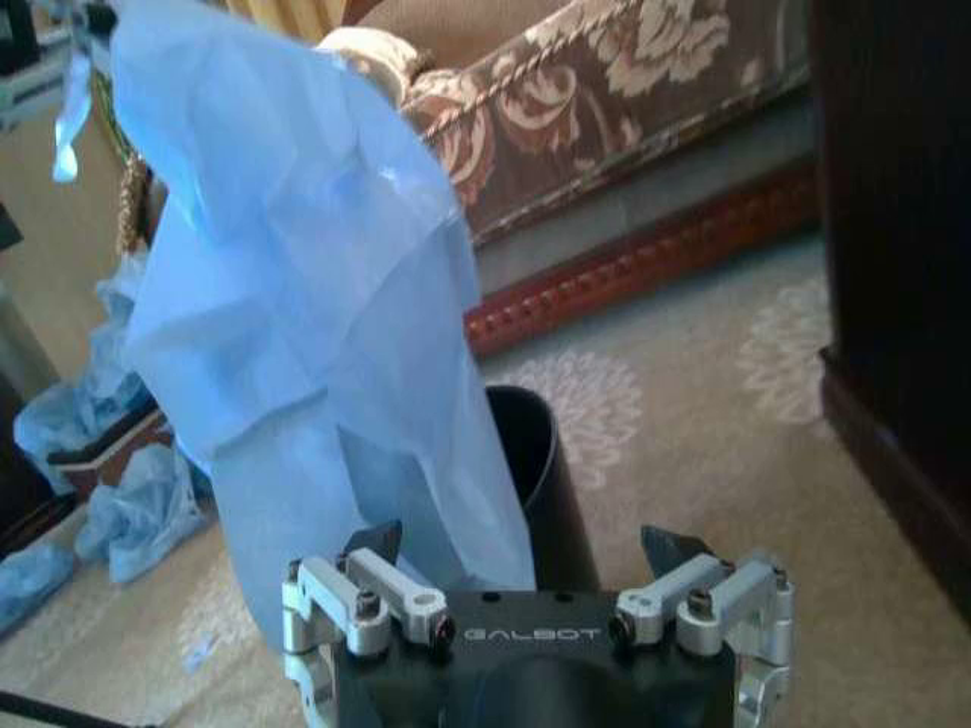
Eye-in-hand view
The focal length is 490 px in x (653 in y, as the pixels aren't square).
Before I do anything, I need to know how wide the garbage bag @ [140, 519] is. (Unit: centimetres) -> I'd say 18.9 cm.
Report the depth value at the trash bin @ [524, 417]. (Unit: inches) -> Depth: 17.7 in.
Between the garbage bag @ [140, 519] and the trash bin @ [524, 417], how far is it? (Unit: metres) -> Looks like 1.119 m.
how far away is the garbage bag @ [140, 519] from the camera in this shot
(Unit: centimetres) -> Estimated at 114.5 cm.
